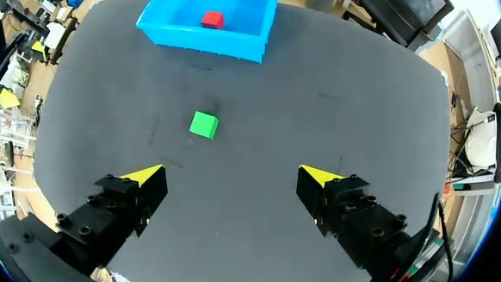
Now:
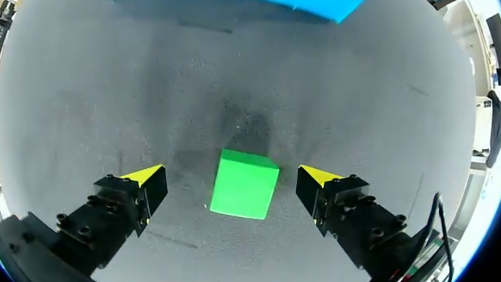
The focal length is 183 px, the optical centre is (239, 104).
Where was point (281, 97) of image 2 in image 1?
[228, 97]
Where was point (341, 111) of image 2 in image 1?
[255, 104]
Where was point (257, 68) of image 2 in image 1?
[220, 86]
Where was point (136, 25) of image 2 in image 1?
[174, 65]
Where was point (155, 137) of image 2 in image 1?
[178, 110]
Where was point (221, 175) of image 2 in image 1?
[198, 116]
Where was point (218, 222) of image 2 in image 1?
[196, 149]
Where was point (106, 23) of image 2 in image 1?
[160, 61]
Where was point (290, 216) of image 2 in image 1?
[229, 150]
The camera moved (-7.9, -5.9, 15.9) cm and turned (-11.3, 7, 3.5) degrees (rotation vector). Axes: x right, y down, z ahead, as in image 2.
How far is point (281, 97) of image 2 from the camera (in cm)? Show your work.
In image 1: (228, 97)
Lens distortion: small
Corrected for the turn = (228, 97) rotated by (11.3, -7, -3.5) degrees = (203, 61)
Parallax in x = 203 - 281 = -78 px
Pixels from centre = 203 - 239 = -36 px
Depth = (focal length * move right - pixels from centre * move ahead) / parallax = (183 * (-7.9) - (-36) * 15.9) / (-78) = (-1445.7 - (-572.4)) / (-78) = -873.3 / (-78) = 11.2 cm
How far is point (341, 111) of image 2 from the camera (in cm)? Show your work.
In image 1: (255, 104)
Lens distortion: too large to triangulate
Depth by eye ≈ 10.9 cm
